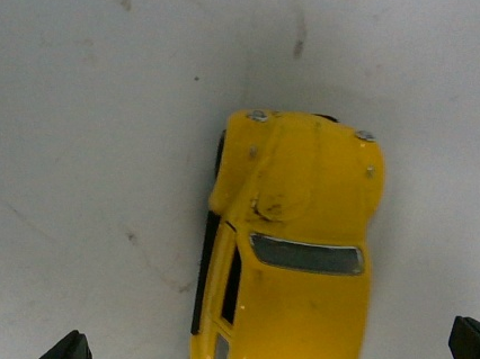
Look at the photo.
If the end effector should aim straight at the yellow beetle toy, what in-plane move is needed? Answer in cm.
right 0.9 cm, up 0.9 cm
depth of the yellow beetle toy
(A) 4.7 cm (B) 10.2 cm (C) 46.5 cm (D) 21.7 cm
B
